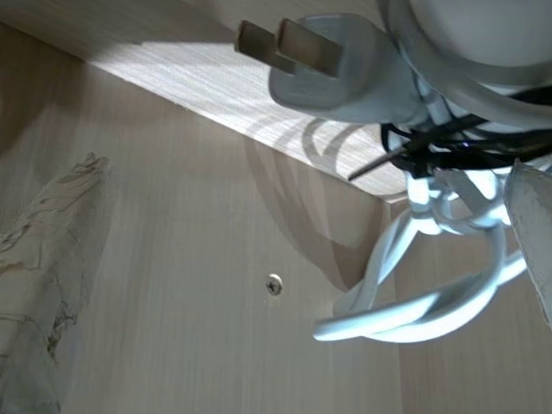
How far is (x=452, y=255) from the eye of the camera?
247 mm

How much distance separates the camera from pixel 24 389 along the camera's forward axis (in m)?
0.071

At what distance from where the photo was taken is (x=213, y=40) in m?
0.143

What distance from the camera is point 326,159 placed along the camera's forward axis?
0.677 ft

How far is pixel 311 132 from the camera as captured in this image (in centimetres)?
19.1

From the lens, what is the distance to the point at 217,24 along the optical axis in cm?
13.7

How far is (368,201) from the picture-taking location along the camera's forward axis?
0.233m

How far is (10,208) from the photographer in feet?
0.441

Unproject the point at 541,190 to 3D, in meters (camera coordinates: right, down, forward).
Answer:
(0.055, -0.003, 0.105)

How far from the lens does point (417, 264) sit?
0.847ft
